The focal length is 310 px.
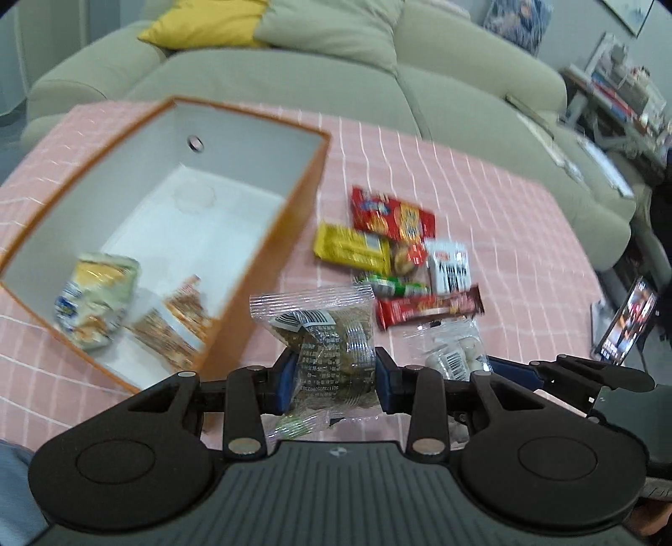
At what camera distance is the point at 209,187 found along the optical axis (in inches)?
14.89

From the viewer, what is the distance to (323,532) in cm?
3.8

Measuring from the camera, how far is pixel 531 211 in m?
0.552

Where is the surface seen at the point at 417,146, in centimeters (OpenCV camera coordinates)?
(15.4, -26.3, 55.8)

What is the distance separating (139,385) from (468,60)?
1426 mm

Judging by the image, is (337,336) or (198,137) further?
(198,137)

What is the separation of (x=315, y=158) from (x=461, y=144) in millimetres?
515

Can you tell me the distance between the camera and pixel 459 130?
67.7 cm

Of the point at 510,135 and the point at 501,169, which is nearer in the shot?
the point at 501,169

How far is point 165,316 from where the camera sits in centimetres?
22.4

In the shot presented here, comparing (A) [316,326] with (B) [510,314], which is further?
(B) [510,314]

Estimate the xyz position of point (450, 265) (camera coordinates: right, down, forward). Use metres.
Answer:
(0.141, -0.020, 0.377)

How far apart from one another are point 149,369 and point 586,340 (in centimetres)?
61.1

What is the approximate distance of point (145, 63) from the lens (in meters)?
0.589

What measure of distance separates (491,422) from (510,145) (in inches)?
35.44

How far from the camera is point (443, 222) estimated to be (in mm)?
444

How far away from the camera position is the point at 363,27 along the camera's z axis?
0.728 m
